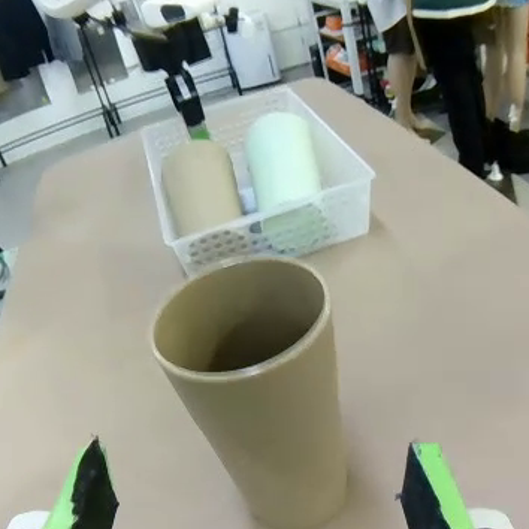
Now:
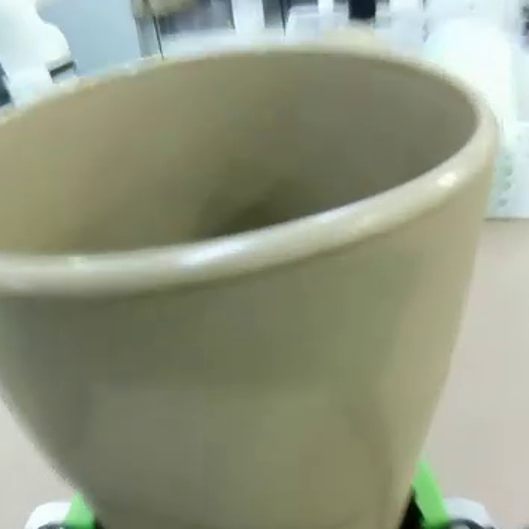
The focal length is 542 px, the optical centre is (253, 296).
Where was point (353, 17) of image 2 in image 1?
[187, 123]
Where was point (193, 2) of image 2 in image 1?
[6, 87]
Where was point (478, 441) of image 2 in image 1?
[349, 383]
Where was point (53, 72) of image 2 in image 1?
out of view
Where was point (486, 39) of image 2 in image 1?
[287, 126]
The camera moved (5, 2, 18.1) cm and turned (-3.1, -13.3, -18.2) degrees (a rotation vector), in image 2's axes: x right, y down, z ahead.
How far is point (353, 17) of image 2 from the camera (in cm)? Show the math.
In image 1: (187, 123)
Lens distortion: too large to triangulate
Depth by eye ≈ 46.6 cm
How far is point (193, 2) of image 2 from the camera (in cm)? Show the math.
In image 1: (6, 87)
Lens distortion: too large to triangulate
Depth by eye ≈ 340.5 cm
